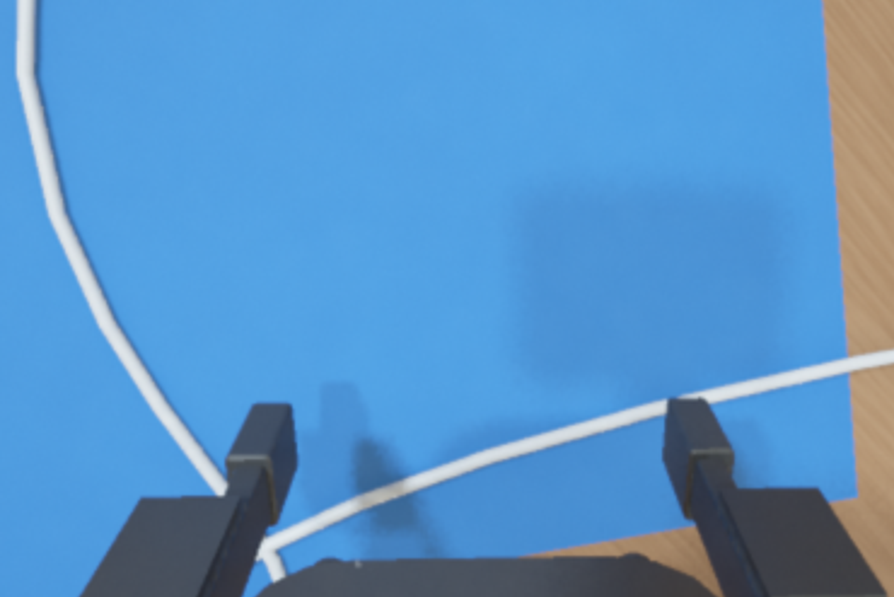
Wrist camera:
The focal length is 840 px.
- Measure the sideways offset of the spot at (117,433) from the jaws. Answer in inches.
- 3.1 in to the left.
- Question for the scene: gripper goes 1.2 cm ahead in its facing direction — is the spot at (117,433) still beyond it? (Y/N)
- Y.
